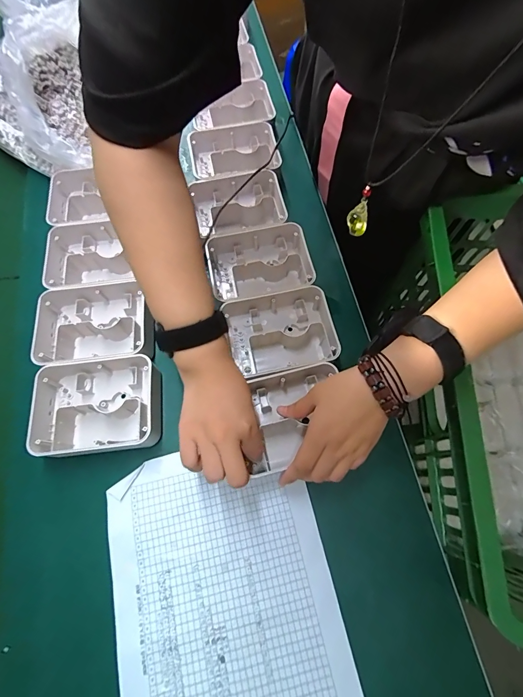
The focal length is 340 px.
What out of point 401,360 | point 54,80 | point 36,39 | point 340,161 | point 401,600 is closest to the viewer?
point 401,360

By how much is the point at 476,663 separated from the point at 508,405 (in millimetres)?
459

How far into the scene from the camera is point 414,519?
1.199 ft

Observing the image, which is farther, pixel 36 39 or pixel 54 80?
pixel 54 80

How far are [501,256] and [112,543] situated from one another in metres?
0.459

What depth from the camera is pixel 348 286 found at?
0.471m

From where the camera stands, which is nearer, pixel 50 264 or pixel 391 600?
pixel 391 600

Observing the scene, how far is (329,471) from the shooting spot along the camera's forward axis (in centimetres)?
32.4

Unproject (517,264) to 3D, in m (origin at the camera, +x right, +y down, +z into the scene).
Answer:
(0.212, -0.070, 0.278)

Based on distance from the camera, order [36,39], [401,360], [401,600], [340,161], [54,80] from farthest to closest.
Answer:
1. [54,80]
2. [36,39]
3. [340,161]
4. [401,600]
5. [401,360]

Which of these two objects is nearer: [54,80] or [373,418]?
[373,418]

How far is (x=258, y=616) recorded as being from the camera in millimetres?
324

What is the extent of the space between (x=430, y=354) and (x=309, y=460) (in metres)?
0.145

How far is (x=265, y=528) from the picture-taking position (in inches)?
13.86

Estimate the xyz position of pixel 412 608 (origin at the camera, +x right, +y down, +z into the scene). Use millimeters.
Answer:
(149, 256, 331)

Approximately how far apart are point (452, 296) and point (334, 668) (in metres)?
0.360

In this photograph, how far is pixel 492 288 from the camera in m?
0.286

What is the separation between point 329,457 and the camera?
0.315 metres

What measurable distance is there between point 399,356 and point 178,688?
14.16 inches

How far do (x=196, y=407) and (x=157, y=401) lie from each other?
4.27 inches

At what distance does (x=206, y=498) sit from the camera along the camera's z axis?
36.2 cm

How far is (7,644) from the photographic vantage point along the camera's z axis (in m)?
0.318

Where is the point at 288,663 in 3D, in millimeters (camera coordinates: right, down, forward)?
(25, 292, 312)
